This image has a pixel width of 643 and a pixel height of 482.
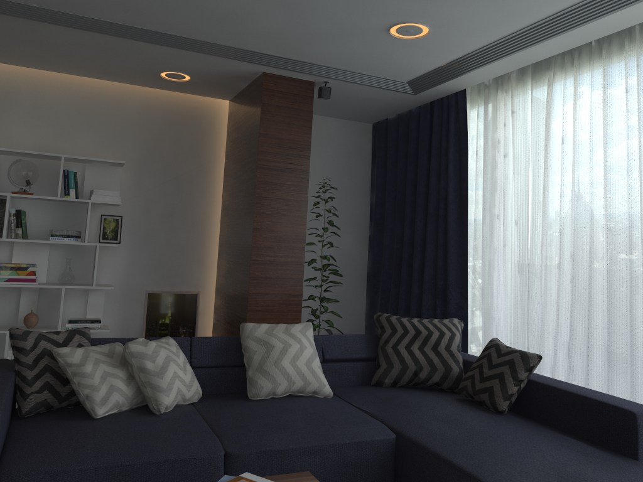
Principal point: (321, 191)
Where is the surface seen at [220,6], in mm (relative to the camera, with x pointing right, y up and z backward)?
(-604, 1103, -3306)

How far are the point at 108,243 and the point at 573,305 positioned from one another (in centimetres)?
378

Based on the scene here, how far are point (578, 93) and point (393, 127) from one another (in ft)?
7.30

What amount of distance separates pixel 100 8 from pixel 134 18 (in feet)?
0.68

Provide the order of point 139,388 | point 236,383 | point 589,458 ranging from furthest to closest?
point 236,383
point 139,388
point 589,458

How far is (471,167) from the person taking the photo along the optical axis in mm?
4639

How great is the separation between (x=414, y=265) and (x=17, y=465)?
3.62m

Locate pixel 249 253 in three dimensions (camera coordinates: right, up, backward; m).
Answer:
(-0.56, -0.49, -4.36)

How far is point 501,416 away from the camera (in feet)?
9.51

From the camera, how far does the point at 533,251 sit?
393 centimetres

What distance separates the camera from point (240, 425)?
2.58 meters

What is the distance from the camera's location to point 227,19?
3.48 meters

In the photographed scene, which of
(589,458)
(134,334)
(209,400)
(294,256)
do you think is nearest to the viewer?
(589,458)

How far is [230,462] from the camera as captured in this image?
7.50ft

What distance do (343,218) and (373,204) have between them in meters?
0.36

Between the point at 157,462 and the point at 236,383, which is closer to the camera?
the point at 157,462

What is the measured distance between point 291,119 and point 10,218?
7.89 feet

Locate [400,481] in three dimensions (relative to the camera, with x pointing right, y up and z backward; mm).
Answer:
(372, -1358, -2595)

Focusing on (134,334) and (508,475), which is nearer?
(508,475)

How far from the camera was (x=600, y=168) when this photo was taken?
353 centimetres

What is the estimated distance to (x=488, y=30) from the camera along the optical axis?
3.44 m

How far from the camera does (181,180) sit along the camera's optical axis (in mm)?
5297

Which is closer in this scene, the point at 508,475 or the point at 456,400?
the point at 508,475
